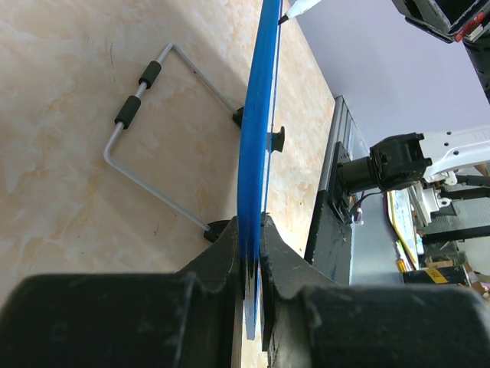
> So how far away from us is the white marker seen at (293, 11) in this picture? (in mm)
178
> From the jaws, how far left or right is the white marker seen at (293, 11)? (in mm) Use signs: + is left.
-25
